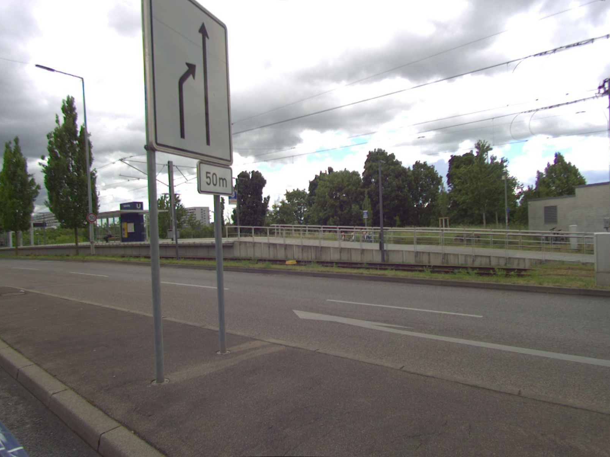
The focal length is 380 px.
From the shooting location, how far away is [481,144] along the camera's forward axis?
3141 centimetres

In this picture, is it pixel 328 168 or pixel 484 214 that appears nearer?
pixel 484 214

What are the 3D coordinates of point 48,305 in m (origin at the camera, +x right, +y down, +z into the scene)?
(-5.05, 1.48, 7.25)

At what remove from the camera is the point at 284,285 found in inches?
406

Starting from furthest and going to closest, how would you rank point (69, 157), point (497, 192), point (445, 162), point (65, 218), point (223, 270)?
1. point (445, 162)
2. point (497, 192)
3. point (69, 157)
4. point (65, 218)
5. point (223, 270)

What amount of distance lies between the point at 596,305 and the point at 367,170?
3733 cm

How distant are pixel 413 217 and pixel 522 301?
134 feet

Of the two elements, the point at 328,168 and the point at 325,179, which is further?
the point at 328,168

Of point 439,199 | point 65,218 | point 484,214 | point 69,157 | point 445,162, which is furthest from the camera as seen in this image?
point 445,162

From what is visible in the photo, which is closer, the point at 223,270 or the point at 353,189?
the point at 223,270

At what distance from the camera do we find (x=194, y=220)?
50.3 meters

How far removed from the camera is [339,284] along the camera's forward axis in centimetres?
1045

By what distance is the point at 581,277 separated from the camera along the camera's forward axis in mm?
10919

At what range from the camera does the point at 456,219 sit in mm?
40321

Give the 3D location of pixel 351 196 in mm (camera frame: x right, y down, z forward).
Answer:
(5318, -3600, 44373)

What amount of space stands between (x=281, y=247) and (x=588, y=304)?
52.0 feet

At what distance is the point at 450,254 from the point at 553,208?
18.0 meters

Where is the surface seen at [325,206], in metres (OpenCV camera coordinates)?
(2.52, -2.66, 47.47)

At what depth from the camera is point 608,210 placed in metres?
24.6

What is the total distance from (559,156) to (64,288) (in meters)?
47.6

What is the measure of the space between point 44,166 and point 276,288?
22.0 m

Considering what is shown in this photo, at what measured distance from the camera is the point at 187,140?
3.67 m

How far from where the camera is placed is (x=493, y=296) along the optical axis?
838cm
